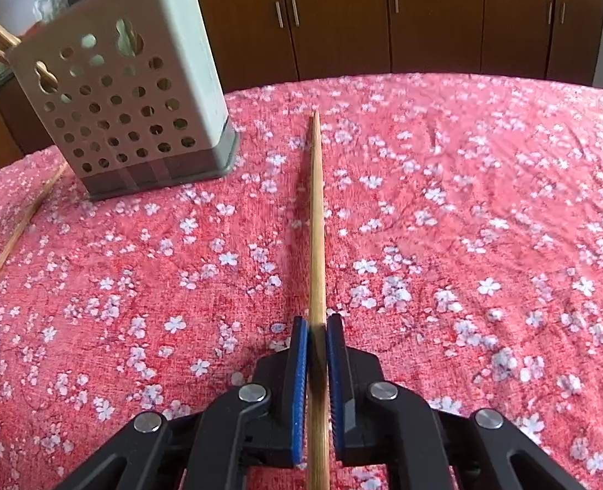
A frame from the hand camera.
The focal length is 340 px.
Query: How much distance separates the camera from point x=270, y=44? Reply in plain English.
Result: The camera is separated from point x=270, y=44 by 1.123m.
Query: Tell me how far into the scene point x=459, y=199 sits, measured from the camera. Reply in plain English.
Result: Point x=459, y=199 has a depth from the camera of 0.175m.
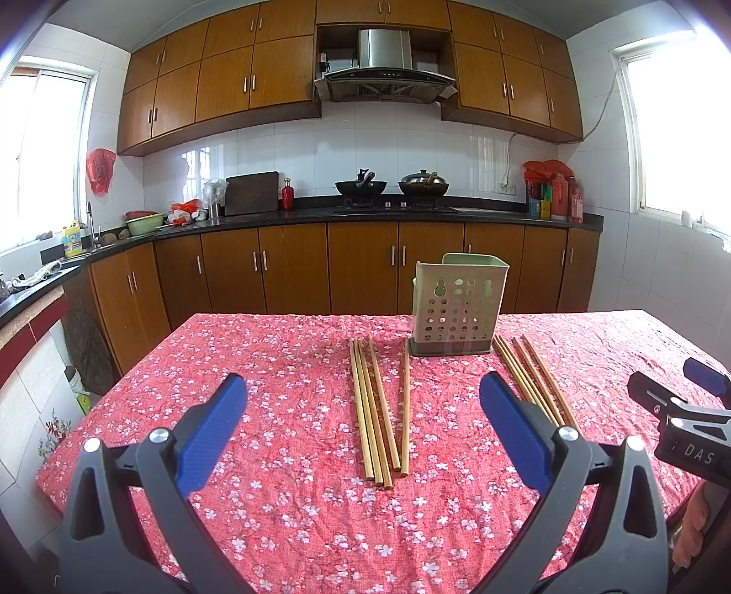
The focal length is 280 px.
Query: How much distance separates the camera from point x=182, y=295? Reply in plain English.
Result: The camera is separated from point x=182, y=295 by 1.518m.
Query: Tell me how far into the scene point x=446, y=229 sits, measured from the camera. Reply in plain English.
Result: Point x=446, y=229 has a depth from the camera of 1.454m.
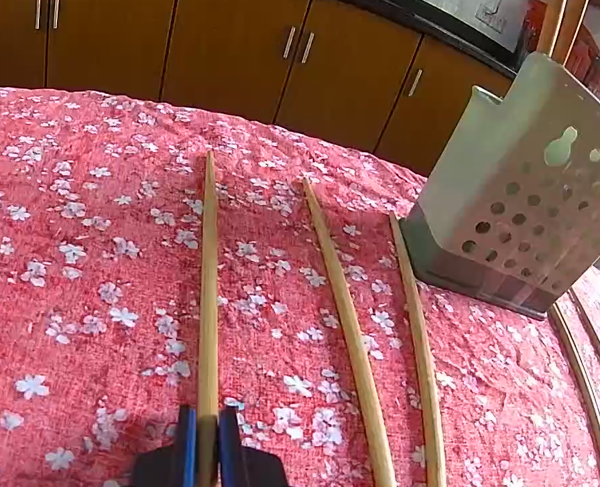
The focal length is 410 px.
Query: How much distance separates the camera from point x=230, y=52? Reply in plain English.
Result: The camera is separated from point x=230, y=52 by 1.155m.
Query: Tell me how far into the scene point x=266, y=61 sits, measured from the camera. Reply in plain English.
Result: Point x=266, y=61 has a depth from the camera of 1.192m.
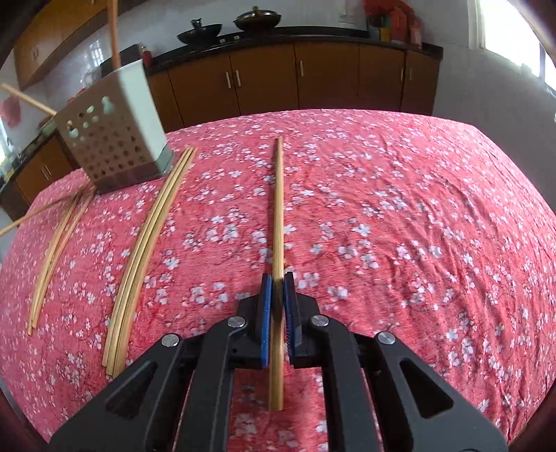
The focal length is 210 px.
Query: How much distance separates the camera from point x=425, y=273? Reply in plain English.
Result: The camera is separated from point x=425, y=273 by 0.121m.
Query: Tell me how far into the scene point x=313, y=148 sits, measured from the camera. Reply in plain English.
Result: Point x=313, y=148 has a depth from the camera of 0.232m.
